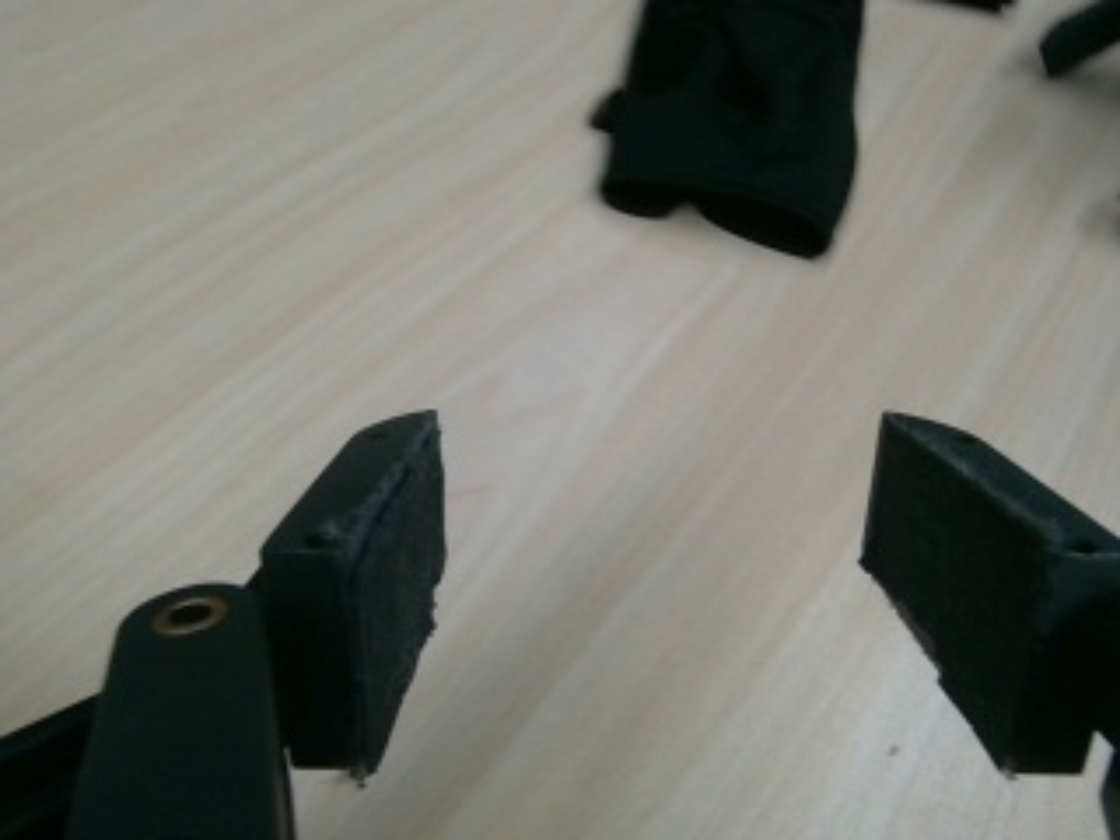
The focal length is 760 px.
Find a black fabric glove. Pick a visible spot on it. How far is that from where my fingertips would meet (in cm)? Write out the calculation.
Where the fingertips would meet: pixel (656, 470), depth ≈ 11.4 cm
Black fabric glove: pixel (729, 117), depth ≈ 27.8 cm
Forward = object depth − fingertip depth = 27.8 − 11.4 = 16.4 cm
Right of the fingertips ≈ 4.1 cm
Down from the fingertips ≈ -11.9 cm
Total distance = √(forward² + right² + down²) = √(16.4² + 4.1² + (-11.9)²) = 20.7 cm
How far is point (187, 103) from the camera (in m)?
0.278
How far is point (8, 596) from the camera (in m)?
0.186
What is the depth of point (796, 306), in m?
0.259
